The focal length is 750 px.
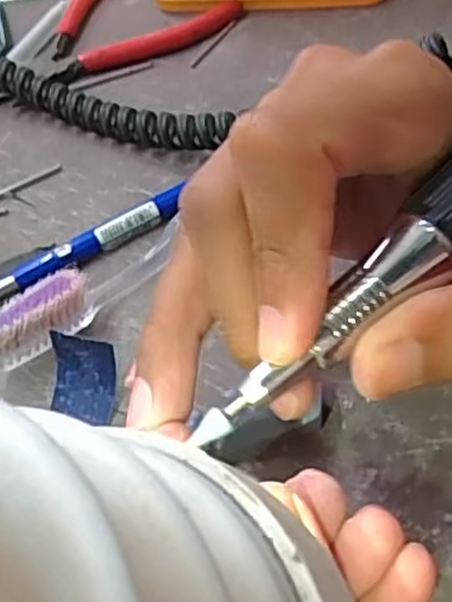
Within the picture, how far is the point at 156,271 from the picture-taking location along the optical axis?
0.879 feet

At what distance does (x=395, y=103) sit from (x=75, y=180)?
0.604 feet

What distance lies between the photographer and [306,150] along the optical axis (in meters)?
0.141

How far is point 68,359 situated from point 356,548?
0.399 ft

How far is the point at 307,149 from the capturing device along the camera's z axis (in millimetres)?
141

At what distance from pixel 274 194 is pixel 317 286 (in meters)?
0.020

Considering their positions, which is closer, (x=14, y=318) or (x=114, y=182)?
(x=14, y=318)

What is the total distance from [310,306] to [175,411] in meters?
0.038

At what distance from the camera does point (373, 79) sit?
6.10 inches

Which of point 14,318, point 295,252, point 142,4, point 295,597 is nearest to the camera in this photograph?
point 295,597

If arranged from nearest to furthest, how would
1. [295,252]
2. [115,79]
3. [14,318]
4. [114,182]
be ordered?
[295,252] → [14,318] → [114,182] → [115,79]

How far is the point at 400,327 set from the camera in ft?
0.499

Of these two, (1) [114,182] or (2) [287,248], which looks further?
(1) [114,182]

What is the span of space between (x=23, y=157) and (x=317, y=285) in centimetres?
21.6

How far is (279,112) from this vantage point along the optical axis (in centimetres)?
14.1

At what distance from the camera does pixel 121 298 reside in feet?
0.872

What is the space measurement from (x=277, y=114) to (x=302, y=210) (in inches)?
0.74

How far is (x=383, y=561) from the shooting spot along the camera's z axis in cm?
14.7

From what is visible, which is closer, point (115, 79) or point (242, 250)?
point (242, 250)

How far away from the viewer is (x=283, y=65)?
0.353 metres

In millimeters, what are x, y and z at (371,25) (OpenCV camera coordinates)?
(73, -139, 370)

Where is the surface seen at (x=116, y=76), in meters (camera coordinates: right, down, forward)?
(-0.052, -0.107, 0.356)

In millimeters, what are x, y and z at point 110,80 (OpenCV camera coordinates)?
(-55, -105, 356)
